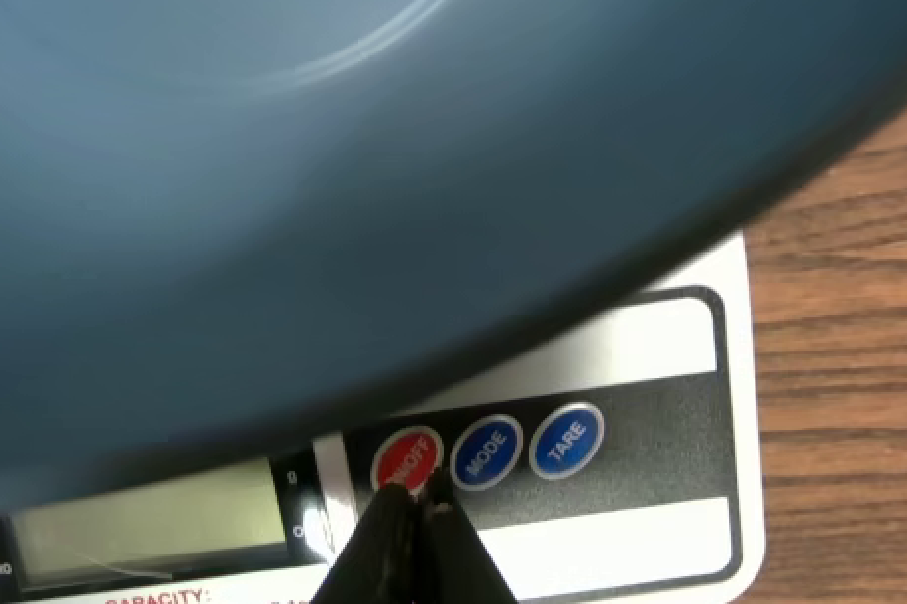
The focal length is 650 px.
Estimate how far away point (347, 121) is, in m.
0.110
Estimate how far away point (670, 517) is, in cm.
11.5
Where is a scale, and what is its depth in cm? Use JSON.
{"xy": [595, 440], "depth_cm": 11.3}
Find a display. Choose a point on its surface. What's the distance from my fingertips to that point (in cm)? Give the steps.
Where the fingertips would meet: pixel (418, 520), depth ≈ 9.5 cm
Display: pixel (199, 519), depth ≈ 11.7 cm
Ahead = object depth − fingertip depth = 11.7 − 9.5 = 2.2 cm
Right of the fingertips ≈ -4.0 cm
Down from the fingertips ≈ 0.8 cm
Distance = √(ahead² + right² + down²) = √(2.2² + (-4.0)² + 0.8²) = 4.6 cm
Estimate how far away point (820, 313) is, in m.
0.129
